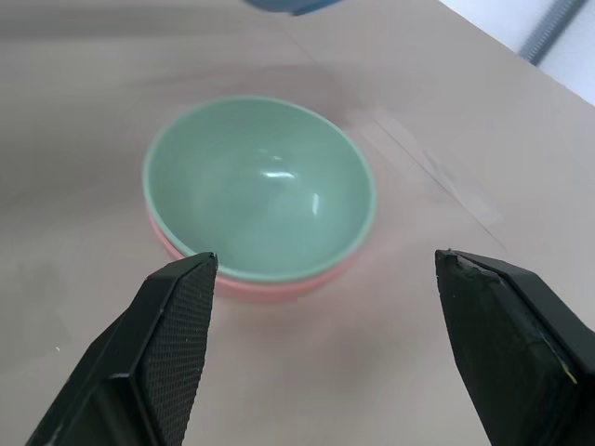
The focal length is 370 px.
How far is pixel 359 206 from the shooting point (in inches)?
9.88

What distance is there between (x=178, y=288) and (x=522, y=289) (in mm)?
67

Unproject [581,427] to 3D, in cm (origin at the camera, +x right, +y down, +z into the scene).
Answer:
(4.5, 3.2, 5.7)

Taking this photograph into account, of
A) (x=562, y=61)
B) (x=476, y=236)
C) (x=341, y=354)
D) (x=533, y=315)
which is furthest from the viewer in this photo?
(x=562, y=61)

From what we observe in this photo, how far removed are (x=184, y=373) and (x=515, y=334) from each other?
0.209 ft

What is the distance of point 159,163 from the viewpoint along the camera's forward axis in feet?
0.745

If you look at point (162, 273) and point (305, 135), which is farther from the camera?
point (305, 135)

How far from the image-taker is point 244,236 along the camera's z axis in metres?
0.266

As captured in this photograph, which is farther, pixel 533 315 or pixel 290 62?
pixel 290 62

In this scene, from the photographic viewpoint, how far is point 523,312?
6.6cm

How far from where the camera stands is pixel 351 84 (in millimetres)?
434

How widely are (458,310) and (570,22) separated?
92.5cm

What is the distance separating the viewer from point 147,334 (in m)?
0.062

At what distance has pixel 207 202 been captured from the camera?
26.7 cm

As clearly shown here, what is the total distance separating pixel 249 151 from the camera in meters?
0.281

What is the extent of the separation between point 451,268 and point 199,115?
20.7 centimetres

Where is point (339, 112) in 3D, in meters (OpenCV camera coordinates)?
(0.051, -0.118, 0.393)

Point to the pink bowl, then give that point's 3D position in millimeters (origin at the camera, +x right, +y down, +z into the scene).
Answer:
[252,284], at (-24, 37, 219)
